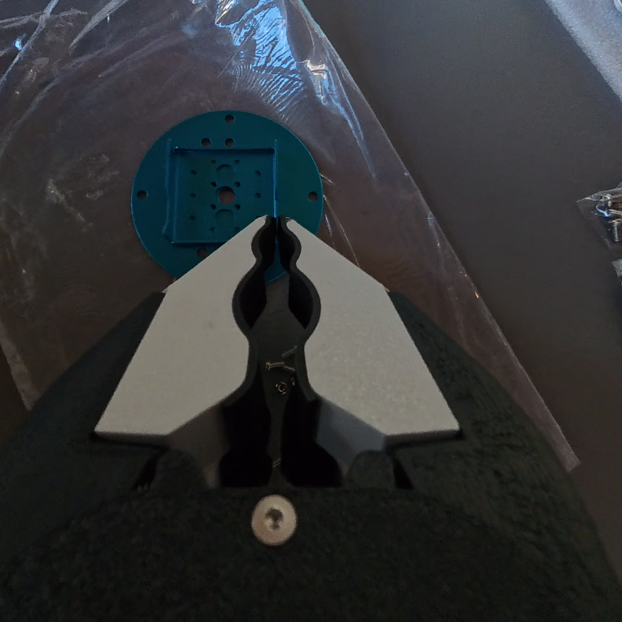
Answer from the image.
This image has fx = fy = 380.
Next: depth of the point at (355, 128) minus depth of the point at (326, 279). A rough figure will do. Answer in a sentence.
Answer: The point at (355, 128) is more remote from the camera than the point at (326, 279) by 6cm.
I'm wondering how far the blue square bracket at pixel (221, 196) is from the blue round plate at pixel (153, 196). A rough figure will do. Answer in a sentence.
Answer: A string stretched from the blue round plate at pixel (153, 196) to the blue square bracket at pixel (221, 196) would measure 3cm.
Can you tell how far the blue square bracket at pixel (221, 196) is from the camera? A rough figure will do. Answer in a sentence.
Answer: Along the camera's viewing axis, the blue square bracket at pixel (221, 196) is 15cm out.
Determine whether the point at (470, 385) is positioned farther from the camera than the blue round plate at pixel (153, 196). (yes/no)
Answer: No.
